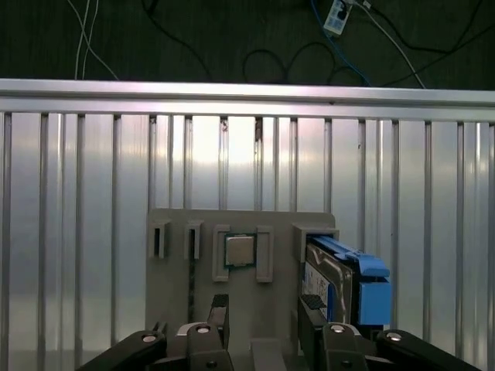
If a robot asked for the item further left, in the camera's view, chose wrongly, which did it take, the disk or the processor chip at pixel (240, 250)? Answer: the disk
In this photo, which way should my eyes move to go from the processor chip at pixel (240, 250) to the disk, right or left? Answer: right
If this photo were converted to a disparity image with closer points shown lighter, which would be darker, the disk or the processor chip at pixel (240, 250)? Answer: the processor chip
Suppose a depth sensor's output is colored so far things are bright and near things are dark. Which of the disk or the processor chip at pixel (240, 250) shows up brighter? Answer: the processor chip
